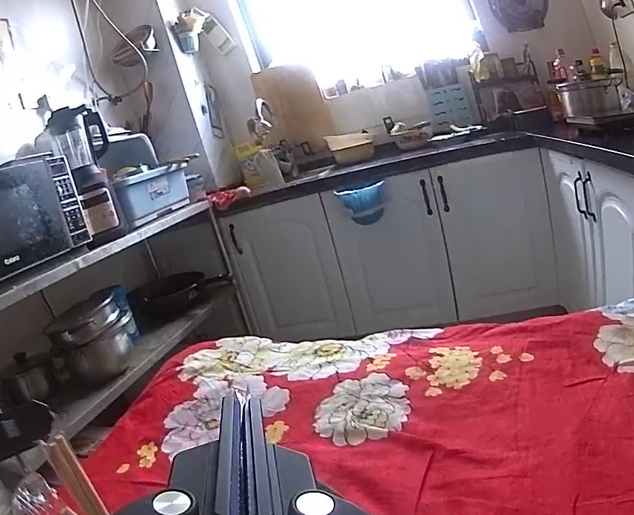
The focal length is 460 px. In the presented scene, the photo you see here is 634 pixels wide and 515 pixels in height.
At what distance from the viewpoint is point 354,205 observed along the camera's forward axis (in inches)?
62.30

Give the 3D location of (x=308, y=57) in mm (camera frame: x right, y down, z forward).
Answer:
(-14, -1008, 2153)

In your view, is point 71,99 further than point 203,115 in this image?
No

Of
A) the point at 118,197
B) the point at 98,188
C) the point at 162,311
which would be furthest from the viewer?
the point at 162,311

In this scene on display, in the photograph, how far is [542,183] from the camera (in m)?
1.46

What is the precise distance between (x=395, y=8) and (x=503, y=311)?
146.9 centimetres

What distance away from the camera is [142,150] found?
1.70 meters

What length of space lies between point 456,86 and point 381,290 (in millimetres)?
1008

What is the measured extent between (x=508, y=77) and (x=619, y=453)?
1.87 meters

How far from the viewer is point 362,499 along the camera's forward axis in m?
0.35

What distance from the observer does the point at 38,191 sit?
1.00 meters

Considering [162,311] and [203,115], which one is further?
[203,115]

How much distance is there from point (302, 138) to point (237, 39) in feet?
2.06

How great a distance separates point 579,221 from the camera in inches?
45.92

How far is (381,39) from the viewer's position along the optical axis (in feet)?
6.69

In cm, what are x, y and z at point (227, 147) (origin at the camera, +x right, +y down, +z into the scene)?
(-43.3, -55.6, 221.4)

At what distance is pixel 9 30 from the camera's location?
130.9 centimetres

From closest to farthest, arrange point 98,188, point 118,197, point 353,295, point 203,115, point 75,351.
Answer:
1. point 75,351
2. point 98,188
3. point 118,197
4. point 353,295
5. point 203,115

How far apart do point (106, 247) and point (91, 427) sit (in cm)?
52.2

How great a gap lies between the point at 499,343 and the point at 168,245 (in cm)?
161.2

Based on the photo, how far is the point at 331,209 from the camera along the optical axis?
1.68m

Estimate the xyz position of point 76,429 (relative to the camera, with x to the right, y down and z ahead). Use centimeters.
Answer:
(-56.8, 41.0, 92.9)

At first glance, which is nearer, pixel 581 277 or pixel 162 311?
pixel 581 277
